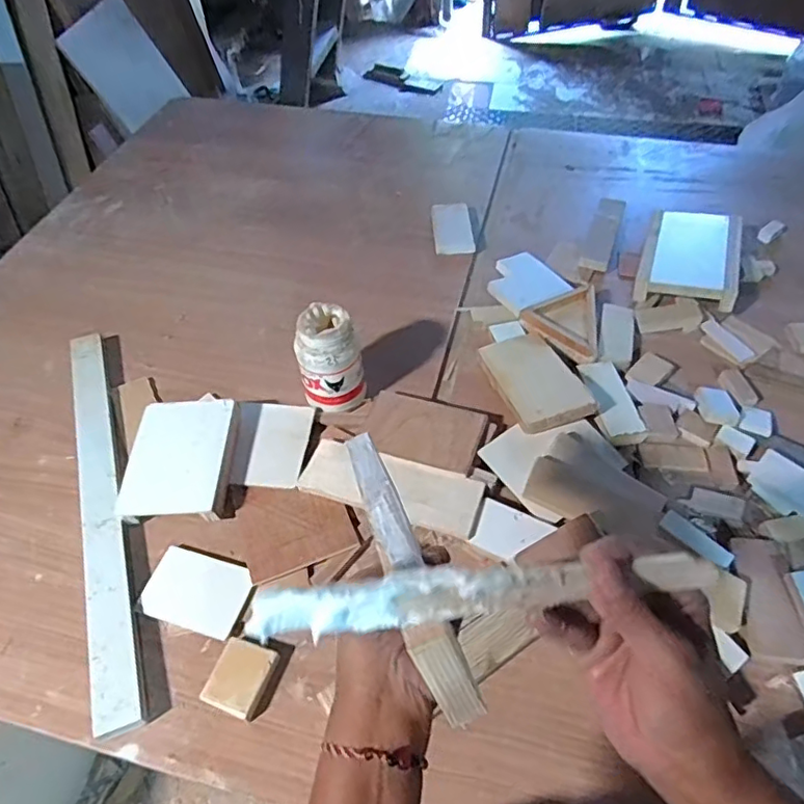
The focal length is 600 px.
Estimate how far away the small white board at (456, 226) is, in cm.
100.8
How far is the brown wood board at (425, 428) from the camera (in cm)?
72.9
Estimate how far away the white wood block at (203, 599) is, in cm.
62.1
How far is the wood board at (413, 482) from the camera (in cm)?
68.2
